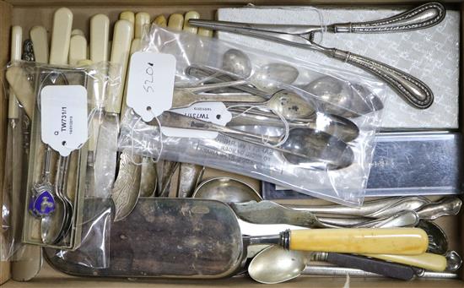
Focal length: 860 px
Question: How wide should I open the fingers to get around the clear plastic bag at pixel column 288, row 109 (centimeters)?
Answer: 10.4

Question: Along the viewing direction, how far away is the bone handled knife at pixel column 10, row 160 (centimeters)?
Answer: 72.5

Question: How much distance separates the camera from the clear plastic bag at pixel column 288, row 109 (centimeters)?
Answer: 72.4

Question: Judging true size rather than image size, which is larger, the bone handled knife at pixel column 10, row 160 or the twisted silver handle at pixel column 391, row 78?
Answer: bone handled knife

